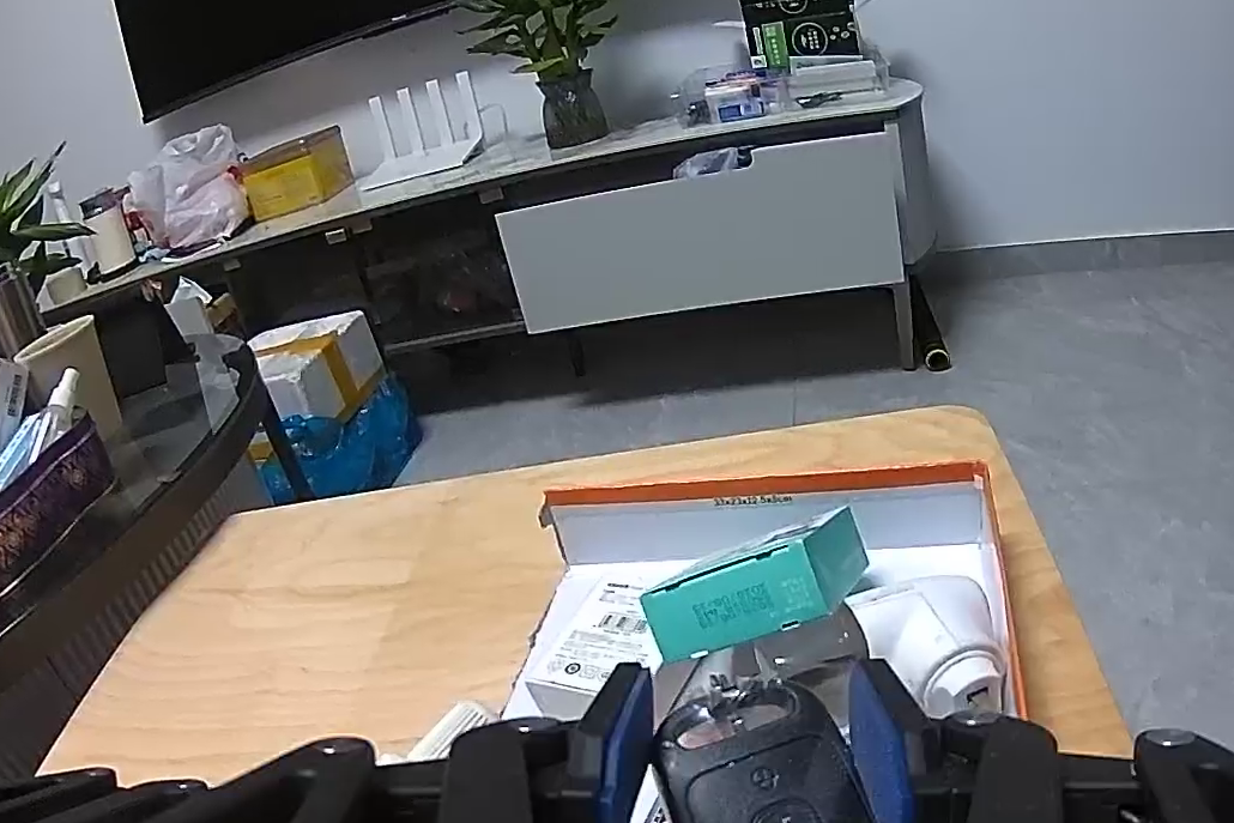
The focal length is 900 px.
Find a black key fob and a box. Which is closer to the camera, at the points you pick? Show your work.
Black key fob: pixel (769, 810), depth ~ 10.9 cm
Box: pixel (782, 578), depth ~ 31.8 cm
Compare the depths: 10.9 < 31.8
Answer: black key fob
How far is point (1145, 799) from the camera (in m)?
0.080
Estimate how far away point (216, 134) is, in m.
1.452
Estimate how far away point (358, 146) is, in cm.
161.2
